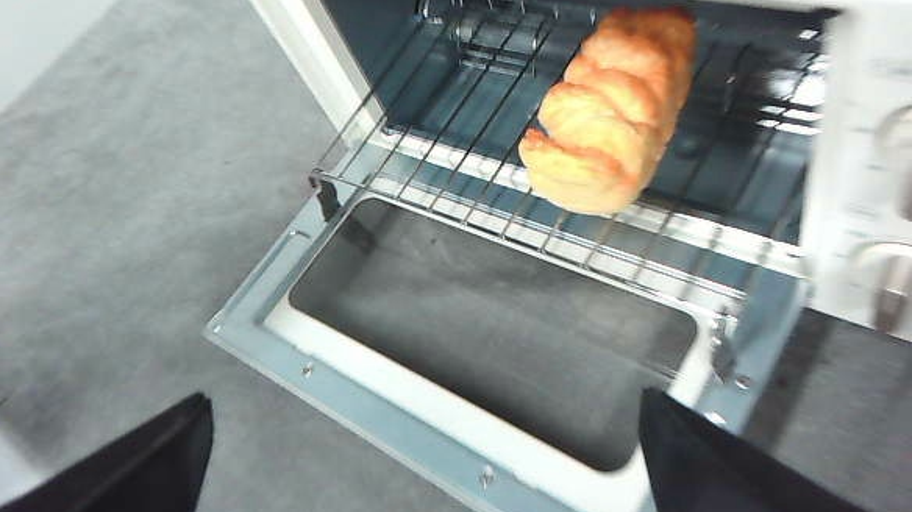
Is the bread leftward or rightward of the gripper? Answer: right
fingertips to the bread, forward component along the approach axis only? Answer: 20.3 cm
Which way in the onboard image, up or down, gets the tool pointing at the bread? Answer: up
